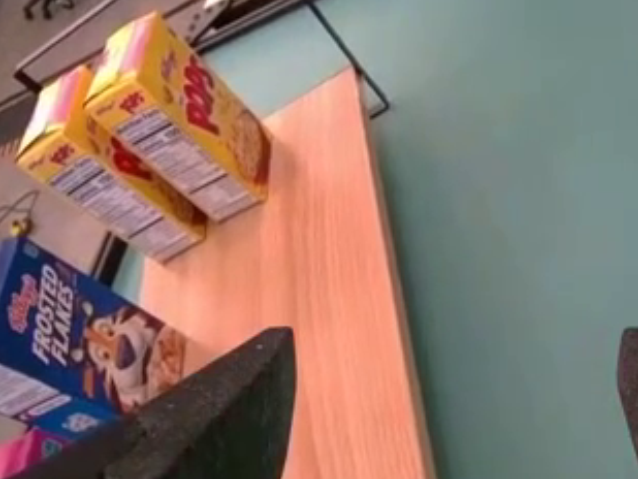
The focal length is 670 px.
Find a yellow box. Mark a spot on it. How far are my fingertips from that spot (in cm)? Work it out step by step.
Where the fingertips would meet: at (461, 357), depth ≈ 11.0 cm
Yellow box: at (73, 157), depth ≈ 40.0 cm
Ahead = object depth − fingertip depth = 40.0 − 11.0 = 29.0 cm
Right of the fingertips ≈ -20.6 cm
Down from the fingertips ≈ -6.9 cm
Total distance = √(ahead² + right² + down²) = √(29.0² + (-20.6)² + (-6.9)²) = 36.2 cm
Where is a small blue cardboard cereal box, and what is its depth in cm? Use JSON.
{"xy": [54, 354], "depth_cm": 32.5}
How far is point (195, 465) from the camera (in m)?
0.067
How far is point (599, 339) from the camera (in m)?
0.322
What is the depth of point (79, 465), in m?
0.063
